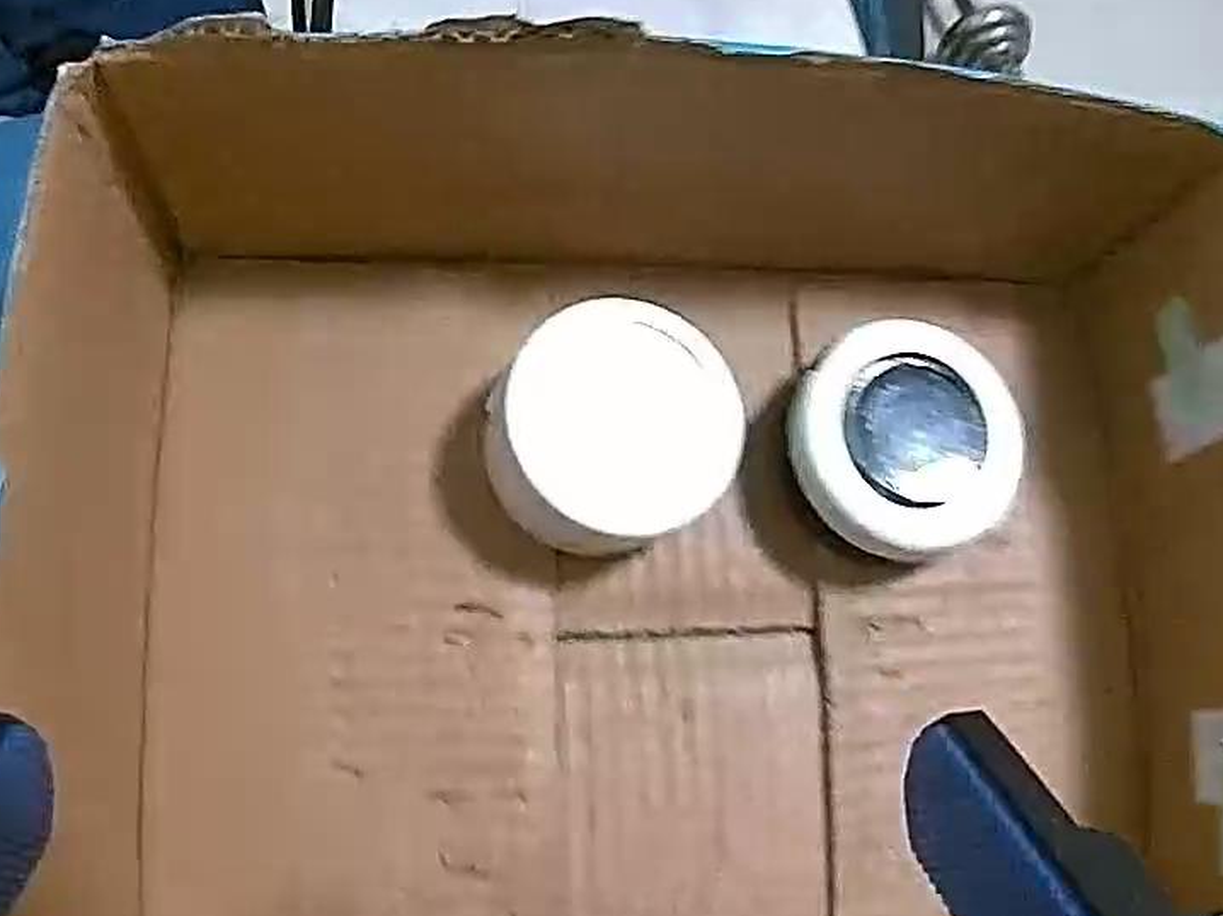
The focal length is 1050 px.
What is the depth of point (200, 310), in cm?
32.8
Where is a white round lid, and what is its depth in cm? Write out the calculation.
Position in the image: (619, 409)
Edges: (536, 329), (710, 503)
Size in the image = √((710 − 536)² + (503 − 329)²) = 246 px
True size ≈ 6.9 cm
Distance = focal length × true size / size in the image = 1050 × 6.9 / 246 = 29.5 cm
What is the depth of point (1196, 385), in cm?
28.4
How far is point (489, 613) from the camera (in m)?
0.306
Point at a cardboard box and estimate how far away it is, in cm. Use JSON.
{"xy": [467, 870], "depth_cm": 28.2}
